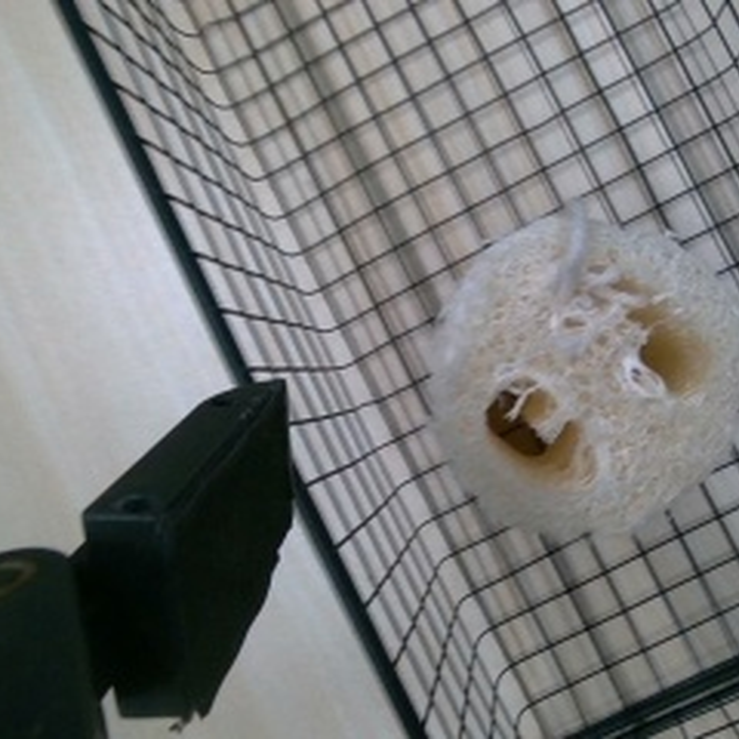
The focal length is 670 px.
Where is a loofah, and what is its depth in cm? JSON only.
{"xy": [592, 358], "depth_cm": 12.5}
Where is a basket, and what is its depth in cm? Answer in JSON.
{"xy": [352, 133], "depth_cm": 21.1}
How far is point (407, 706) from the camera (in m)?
0.129
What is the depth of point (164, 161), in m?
0.217
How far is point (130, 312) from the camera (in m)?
0.217
